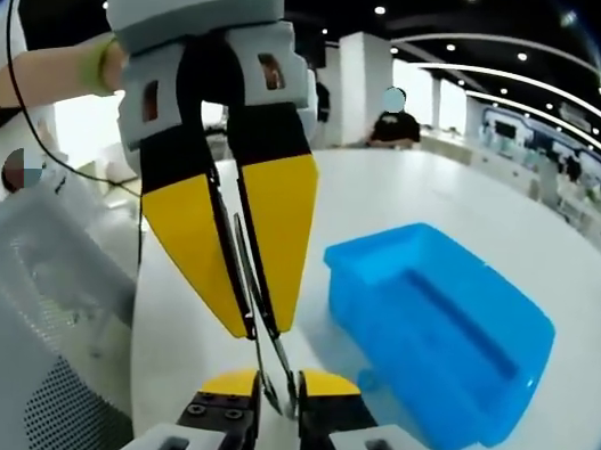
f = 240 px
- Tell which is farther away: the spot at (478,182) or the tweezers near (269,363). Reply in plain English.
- As for the spot at (478,182) and the tweezers near (269,363), the farther away is the spot at (478,182).
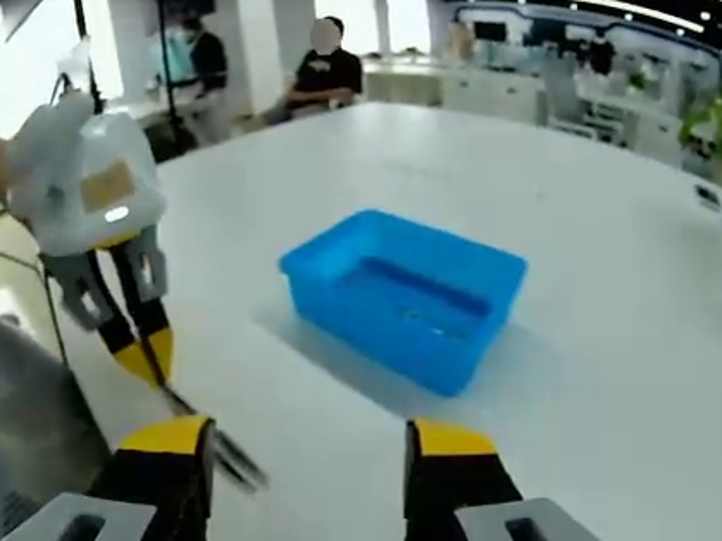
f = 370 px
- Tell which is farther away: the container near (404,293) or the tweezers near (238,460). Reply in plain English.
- As for the container near (404,293) and the tweezers near (238,460), the farther away is the container.
